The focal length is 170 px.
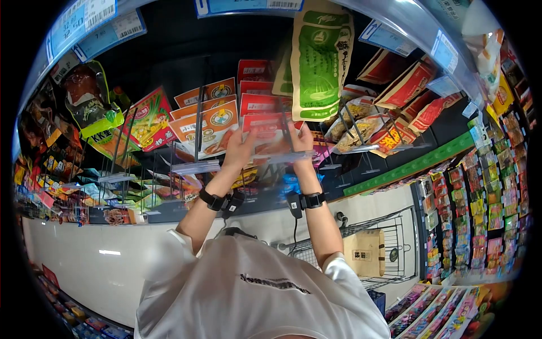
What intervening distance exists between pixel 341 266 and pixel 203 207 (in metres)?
0.344

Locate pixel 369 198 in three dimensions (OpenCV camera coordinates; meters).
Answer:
(1.084, 0.329, 1.778)

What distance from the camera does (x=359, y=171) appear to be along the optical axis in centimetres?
97.9

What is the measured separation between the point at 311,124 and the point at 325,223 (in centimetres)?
46.2

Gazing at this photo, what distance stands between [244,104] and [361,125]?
0.363 meters

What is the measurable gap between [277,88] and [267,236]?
51.14 inches

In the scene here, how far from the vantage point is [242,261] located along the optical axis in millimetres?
312

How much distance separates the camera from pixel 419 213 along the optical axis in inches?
72.12

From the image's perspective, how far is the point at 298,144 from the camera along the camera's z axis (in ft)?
1.392

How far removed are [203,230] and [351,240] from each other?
1090mm

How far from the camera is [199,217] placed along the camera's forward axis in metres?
0.349

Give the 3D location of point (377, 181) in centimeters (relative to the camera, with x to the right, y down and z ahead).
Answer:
(51.6, 6.1, 77.6)

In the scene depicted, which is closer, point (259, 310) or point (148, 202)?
point (259, 310)

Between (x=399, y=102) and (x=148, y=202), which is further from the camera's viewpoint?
(x=148, y=202)

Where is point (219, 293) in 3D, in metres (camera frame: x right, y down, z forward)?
(-0.081, 0.179, 0.194)

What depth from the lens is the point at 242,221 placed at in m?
1.430

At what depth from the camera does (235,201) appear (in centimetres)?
40.3

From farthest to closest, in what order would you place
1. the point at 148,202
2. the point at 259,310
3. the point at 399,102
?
the point at 148,202, the point at 399,102, the point at 259,310

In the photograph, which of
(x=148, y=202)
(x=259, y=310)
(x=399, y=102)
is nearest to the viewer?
(x=259, y=310)

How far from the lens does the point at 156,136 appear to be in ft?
1.403

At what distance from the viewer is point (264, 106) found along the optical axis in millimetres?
411

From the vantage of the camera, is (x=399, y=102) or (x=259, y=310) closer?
(x=259, y=310)

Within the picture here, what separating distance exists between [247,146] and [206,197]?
147 mm
